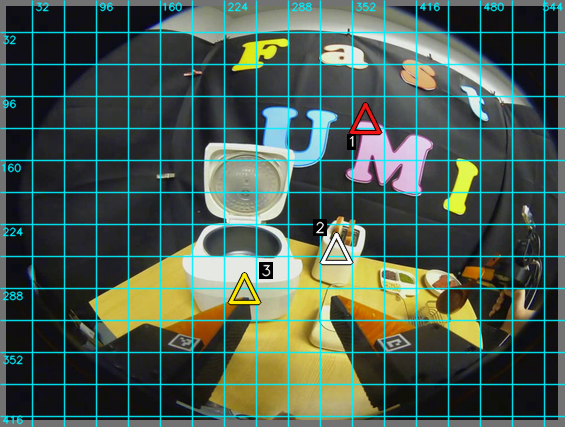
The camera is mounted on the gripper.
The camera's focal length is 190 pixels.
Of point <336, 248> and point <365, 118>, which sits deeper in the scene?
Point <365, 118>.

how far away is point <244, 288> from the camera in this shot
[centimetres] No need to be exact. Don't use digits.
Twenty-seven centimetres.

